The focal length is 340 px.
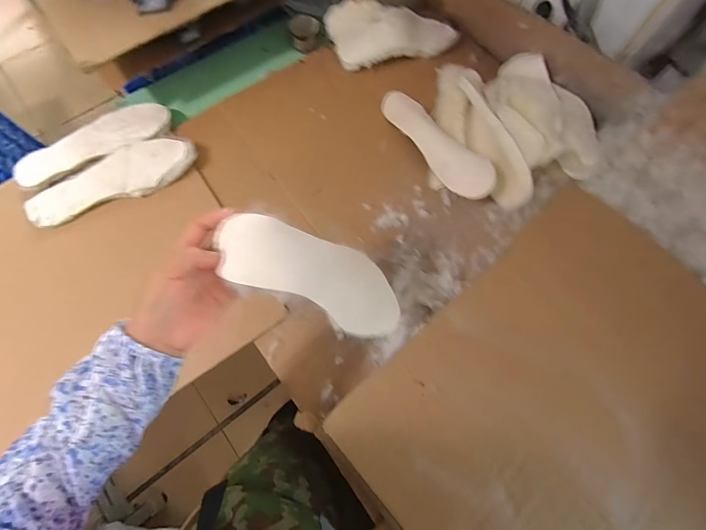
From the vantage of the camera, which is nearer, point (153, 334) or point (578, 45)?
point (153, 334)

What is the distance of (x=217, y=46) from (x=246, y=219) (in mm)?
623

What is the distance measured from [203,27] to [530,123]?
23.64 inches

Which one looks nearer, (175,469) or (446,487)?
(446,487)

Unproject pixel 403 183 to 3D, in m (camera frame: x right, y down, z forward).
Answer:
(0.089, -0.145, 0.612)

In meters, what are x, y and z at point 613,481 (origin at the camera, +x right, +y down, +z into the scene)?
(0.339, 0.281, 0.455)

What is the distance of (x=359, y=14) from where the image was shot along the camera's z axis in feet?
2.217

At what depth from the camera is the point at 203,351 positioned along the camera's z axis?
528mm

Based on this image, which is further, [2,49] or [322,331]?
[2,49]

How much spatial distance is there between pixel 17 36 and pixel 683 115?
7.987 feet

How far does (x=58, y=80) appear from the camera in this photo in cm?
151.1

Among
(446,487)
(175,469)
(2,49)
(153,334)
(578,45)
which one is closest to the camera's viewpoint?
(153,334)

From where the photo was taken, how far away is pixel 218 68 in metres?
0.720

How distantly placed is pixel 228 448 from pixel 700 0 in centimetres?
144.7

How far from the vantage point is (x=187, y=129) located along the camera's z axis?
2.122ft

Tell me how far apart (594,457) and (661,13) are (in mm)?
623

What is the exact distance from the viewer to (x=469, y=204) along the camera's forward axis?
1.977ft

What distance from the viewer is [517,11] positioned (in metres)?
0.588

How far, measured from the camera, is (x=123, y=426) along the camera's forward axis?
284 millimetres

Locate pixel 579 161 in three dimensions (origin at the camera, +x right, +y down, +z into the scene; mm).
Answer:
(375, -172, 572)

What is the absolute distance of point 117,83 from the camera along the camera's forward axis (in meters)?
0.598

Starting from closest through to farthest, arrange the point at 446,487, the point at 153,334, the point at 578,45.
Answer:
the point at 153,334
the point at 446,487
the point at 578,45

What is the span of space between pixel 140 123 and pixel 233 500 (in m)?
0.637
